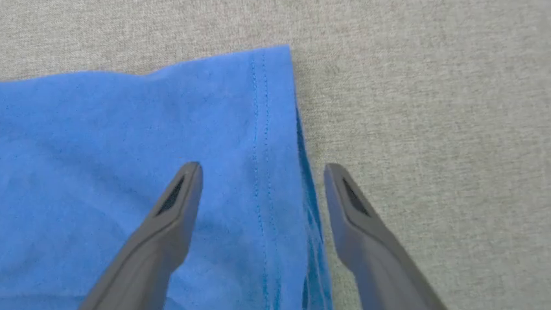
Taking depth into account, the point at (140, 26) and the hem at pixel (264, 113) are 0.09 m apart.
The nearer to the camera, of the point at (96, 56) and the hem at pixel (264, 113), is the hem at pixel (264, 113).
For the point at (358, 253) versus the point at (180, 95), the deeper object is the point at (180, 95).
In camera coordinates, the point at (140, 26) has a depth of 0.16 m.
